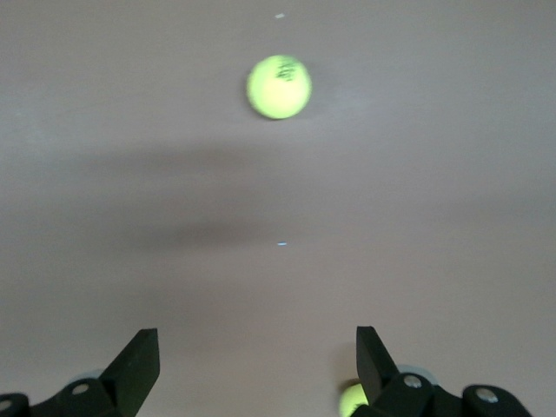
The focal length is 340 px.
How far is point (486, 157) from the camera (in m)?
0.44
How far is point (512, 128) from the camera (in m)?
0.43
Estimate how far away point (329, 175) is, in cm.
44.0
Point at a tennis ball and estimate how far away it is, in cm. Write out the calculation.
Location: (279, 82)
Endpoints: (247, 87), (311, 87)
Apparent size = 311 − 247 = 64 px
True size ≈ 7.2 cm
Depth = focal length × true size ÷ apparent size = 340 × 7.2 ÷ 64 = 38.2 cm
